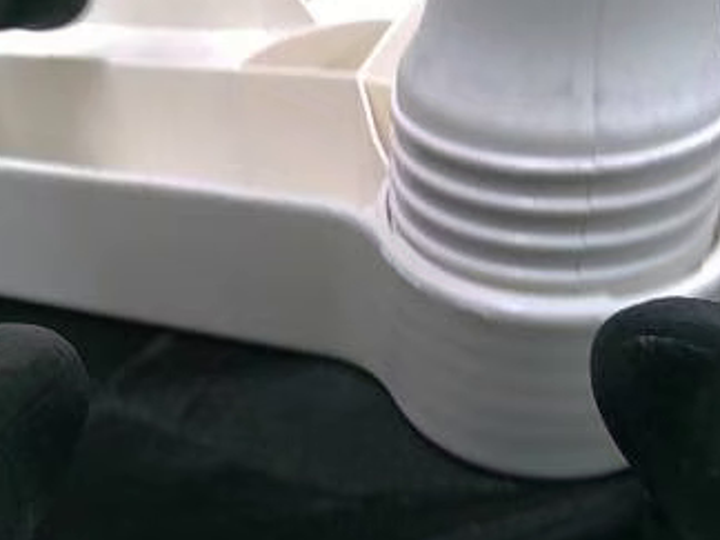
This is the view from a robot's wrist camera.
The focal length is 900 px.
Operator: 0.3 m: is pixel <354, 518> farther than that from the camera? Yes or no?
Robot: No
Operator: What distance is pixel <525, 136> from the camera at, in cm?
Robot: 11.2 cm from the camera.
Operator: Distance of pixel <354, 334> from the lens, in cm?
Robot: I'd say 16.1 cm.
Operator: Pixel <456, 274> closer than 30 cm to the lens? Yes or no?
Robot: Yes
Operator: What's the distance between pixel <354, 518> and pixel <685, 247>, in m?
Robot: It comes to 0.061 m.
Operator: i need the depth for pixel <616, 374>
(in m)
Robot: Somewhere near 0.097 m.
